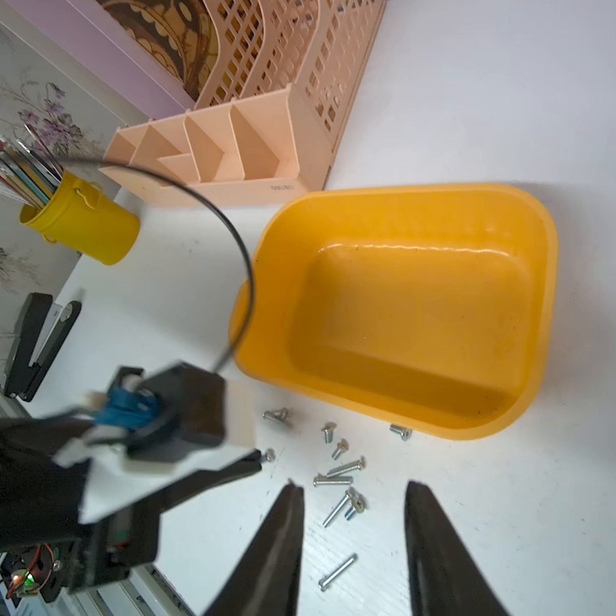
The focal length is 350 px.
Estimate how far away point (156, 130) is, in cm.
45.6
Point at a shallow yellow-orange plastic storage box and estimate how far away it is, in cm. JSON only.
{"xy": [401, 326], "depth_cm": 30.0}
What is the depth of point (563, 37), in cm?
33.8
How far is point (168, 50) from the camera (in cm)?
41.9
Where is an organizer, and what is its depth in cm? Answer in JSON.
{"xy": [250, 148], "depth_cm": 40.5}
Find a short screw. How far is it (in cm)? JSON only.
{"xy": [357, 465], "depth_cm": 27.6}
